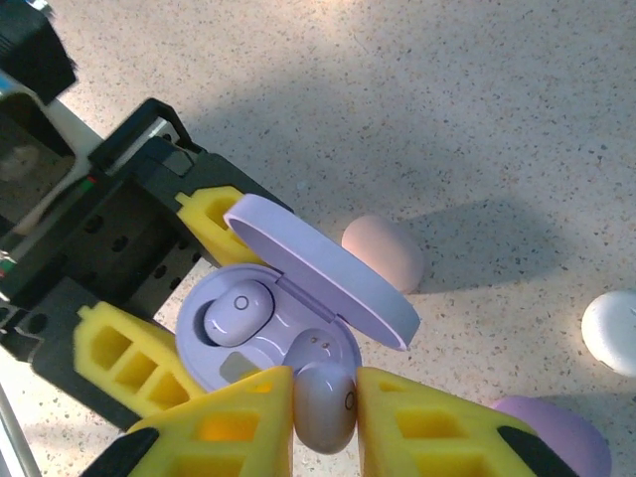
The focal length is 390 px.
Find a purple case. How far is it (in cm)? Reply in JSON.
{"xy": [552, 433], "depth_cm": 19.9}
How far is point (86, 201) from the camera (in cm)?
12.7
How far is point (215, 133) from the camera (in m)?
0.349
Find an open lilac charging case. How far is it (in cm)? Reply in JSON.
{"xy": [267, 328], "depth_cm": 11.5}
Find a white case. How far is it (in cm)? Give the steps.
Pixel: (612, 333)
Opposite edges: (608, 292), (608, 366)
Apparent size = 366 - 292 = 74 px
Real size ~ 4.2 cm
Depth = focal length * real size / apparent size = 390 * 4.2 / 74 = 22.1 cm
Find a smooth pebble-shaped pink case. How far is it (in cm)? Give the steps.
Pixel: (383, 248)
Opposite edges: (352, 221), (422, 277)
Apparent size = sqrt((422 - 352)**2 + (277 - 221)**2) = 90 px
Real size ~ 5.9 cm
Depth = focal length * real size / apparent size = 390 * 5.9 / 90 = 25.6 cm
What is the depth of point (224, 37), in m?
0.390
